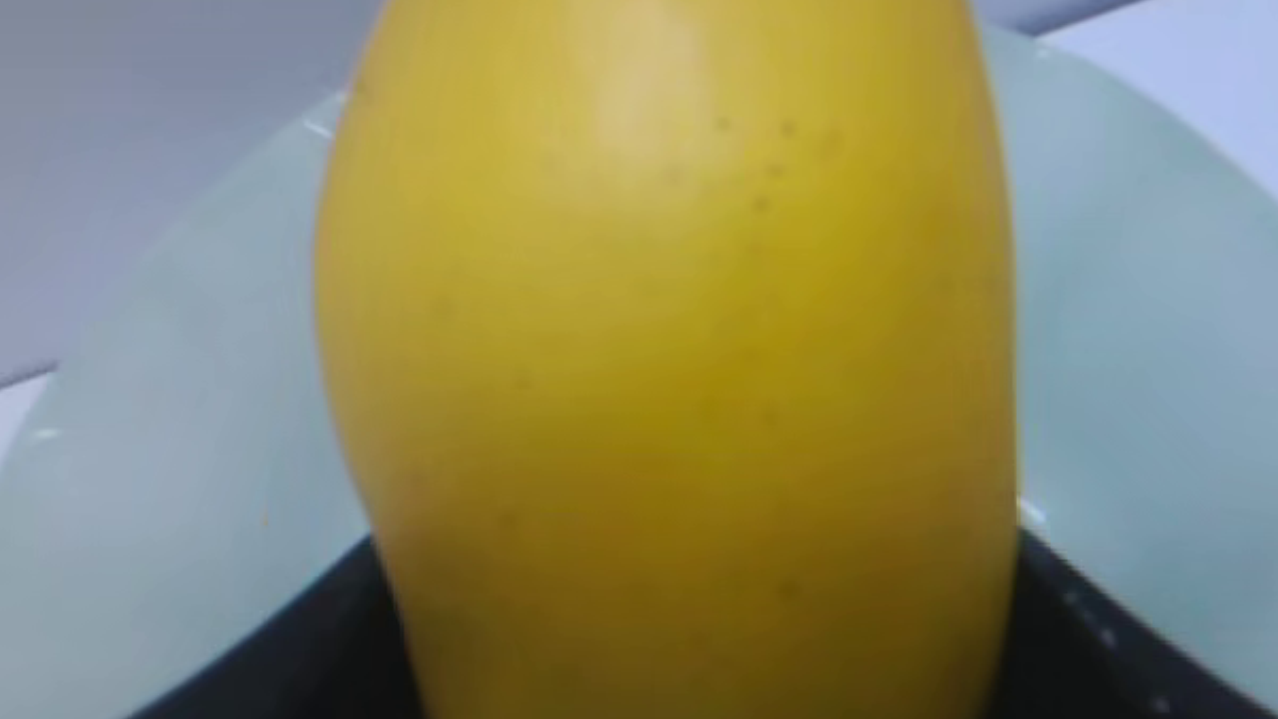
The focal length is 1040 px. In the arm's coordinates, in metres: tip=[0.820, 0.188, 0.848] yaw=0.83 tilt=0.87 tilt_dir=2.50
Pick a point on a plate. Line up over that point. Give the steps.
Plate: pixel (173, 488)
Where the gripper would land: (700, 623)
Offset right in the image ≈ -0.086 m
Offset up in the image ≈ 0.029 m
Image right, in the arm's axes = (cos(yaw), sin(yaw)) = (cos(0.83), sin(0.83)) = (0.675, 0.738)
Image up, in the arm's axes = (-sin(yaw), cos(yaw)) = (-0.738, 0.675)
Move = offset right × image right + offset up × image up = -0.086 × (0.675, 0.738) + 0.029 × (-0.738, 0.675) = (-0.079, -0.044) m
New position = tip + move = (0.820, 0.188) + (-0.079, -0.044) = (0.741, 0.144) m
Distance to move = √((-0.079)² + (-0.044)²) = 0.090 m
Lined up before moving (within 0.02 m)? 0.090 ≥ 0.02, so no
